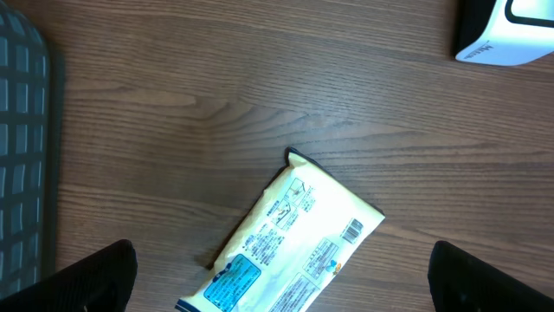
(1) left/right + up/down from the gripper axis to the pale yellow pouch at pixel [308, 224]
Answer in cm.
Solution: The gripper should go 3.5 centimetres to the right and 13.6 centimetres down.
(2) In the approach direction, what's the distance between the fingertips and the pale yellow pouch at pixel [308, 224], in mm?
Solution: 182 millimetres ahead.
